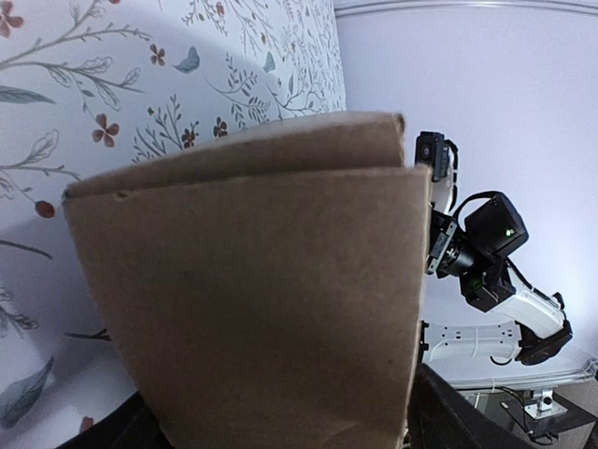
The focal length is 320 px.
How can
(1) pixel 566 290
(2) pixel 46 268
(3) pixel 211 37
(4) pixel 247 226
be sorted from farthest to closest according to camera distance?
(1) pixel 566 290
(3) pixel 211 37
(2) pixel 46 268
(4) pixel 247 226

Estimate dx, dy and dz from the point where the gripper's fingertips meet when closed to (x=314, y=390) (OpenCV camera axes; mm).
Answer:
(4, -16, -31)

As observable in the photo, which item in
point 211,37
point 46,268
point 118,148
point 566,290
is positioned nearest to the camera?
point 46,268

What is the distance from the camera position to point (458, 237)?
0.345 metres

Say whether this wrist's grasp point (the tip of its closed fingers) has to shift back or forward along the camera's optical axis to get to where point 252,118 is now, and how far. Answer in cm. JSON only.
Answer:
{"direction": "forward", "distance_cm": 14.8}

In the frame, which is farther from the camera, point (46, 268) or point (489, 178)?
point (489, 178)

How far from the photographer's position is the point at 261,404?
64 mm

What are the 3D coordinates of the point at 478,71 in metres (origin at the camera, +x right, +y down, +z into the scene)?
(0.447, -0.362, 0.634)

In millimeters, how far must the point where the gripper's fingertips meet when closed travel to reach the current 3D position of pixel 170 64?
161

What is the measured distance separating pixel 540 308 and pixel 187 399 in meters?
0.533

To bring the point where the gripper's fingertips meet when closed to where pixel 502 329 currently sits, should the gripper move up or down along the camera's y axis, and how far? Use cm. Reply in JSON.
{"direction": "down", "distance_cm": 15.2}

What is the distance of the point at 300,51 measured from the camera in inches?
14.65

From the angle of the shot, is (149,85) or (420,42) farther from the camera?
(420,42)

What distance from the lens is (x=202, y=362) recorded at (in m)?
0.062

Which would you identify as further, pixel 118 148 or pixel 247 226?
pixel 118 148

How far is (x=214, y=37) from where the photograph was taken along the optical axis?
0.186 metres

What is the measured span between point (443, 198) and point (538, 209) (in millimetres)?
529

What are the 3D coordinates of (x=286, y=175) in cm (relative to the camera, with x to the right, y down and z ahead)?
(-0.1, -0.7, 4.7)

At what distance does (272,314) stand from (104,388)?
0.099 metres

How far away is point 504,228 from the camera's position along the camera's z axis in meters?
0.308

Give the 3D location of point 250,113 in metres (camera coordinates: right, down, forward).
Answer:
(-0.035, -0.083, 0.239)

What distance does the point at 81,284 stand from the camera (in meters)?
0.098

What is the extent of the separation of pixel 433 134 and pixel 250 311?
0.314 meters

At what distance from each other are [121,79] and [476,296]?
430mm

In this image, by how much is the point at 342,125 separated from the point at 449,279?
0.786 m

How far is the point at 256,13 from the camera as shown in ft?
0.813

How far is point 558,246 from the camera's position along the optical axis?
2.013ft
